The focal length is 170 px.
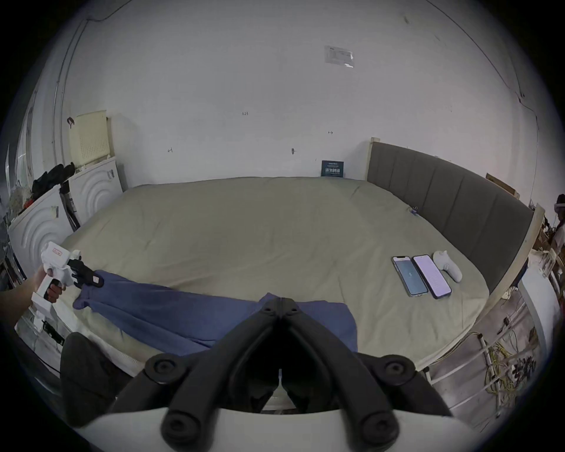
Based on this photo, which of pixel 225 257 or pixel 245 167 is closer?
pixel 225 257

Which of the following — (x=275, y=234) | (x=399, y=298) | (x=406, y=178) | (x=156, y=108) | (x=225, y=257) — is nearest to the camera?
(x=399, y=298)

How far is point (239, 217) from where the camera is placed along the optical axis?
0.631 meters

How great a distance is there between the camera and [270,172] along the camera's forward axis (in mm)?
1224

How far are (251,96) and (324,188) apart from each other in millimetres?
822

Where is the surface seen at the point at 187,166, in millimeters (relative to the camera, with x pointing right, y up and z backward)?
(-762, 483, -1145)

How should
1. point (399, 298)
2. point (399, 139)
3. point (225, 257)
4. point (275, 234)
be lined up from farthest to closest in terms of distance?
point (399, 139)
point (275, 234)
point (225, 257)
point (399, 298)

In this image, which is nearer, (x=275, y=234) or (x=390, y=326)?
(x=390, y=326)

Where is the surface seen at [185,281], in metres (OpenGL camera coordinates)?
(-0.241, -0.137, -0.358)

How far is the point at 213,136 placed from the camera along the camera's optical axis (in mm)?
1050

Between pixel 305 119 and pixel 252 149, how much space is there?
442 mm

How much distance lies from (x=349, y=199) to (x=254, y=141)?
2.563 ft

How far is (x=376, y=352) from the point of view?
0.224 meters

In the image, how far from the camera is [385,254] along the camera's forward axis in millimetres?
446

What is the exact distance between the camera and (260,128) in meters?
1.050

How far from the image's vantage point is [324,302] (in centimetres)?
32.9

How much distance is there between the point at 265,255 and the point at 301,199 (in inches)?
16.57

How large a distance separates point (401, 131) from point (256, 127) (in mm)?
1201

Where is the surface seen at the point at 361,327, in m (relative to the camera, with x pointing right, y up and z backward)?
(0.159, -0.204, -0.275)

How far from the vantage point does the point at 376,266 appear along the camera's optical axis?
1.356ft

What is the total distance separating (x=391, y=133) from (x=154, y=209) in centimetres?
174.0

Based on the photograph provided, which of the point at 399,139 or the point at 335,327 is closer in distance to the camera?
the point at 335,327

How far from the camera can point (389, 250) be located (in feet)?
1.513
